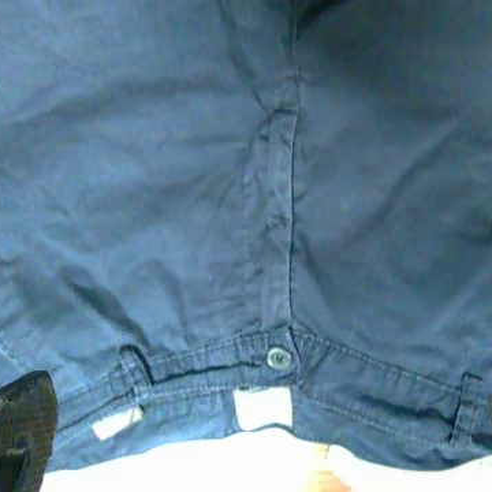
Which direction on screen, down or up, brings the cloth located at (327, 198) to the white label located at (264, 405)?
down
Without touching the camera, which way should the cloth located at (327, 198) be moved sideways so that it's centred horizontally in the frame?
left
